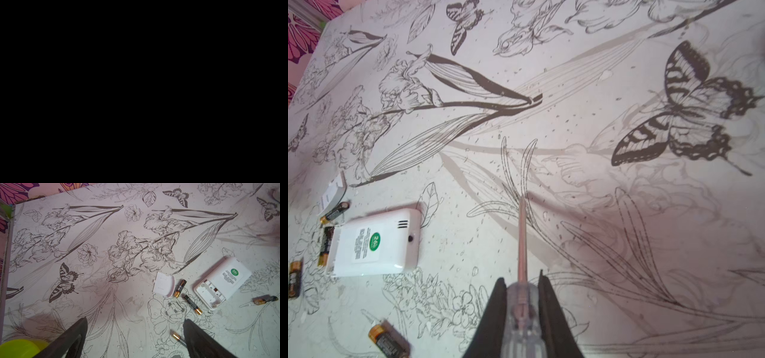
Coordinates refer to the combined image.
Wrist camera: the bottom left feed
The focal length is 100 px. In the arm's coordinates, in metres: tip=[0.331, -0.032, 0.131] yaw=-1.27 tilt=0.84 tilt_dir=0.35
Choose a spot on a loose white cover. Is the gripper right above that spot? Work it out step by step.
Loose white cover: at (164, 286)
Spot straight below the gripper: (136, 317)
Offset right in the picture ~ 0.066 m
Offset up in the picture ~ 0.060 m
Picture right, in the arm's axes = (cos(yaw), sin(yaw)) = (cos(-1.27), sin(-1.27)) = (0.296, -0.955)
Picture up, in the arm's axes = (-sin(yaw), cos(yaw)) = (0.955, 0.296)
Move = offset right * picture right + offset up * picture up = 0.066 * (0.296, -0.955) + 0.060 * (0.955, 0.296) = (0.077, -0.045) m
New position = tip + move = (0.331, -0.032) + (0.077, -0.045) = (0.408, -0.077) m
Distance to move = sqrt(0.077**2 + (-0.045)**2) = 0.089 m
Lined up (within 0.02 m)? 0.089 >= 0.02, so no
